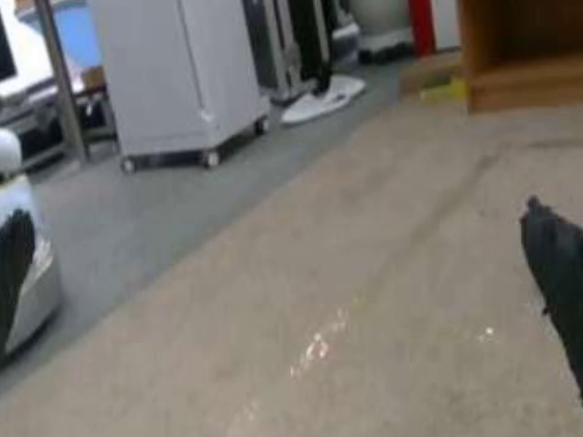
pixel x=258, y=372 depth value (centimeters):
94.3
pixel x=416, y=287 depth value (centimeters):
102.2
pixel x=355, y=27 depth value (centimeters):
272.9
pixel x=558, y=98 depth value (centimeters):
155.4
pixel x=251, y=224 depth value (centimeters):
149.4
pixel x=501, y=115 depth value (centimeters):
161.1
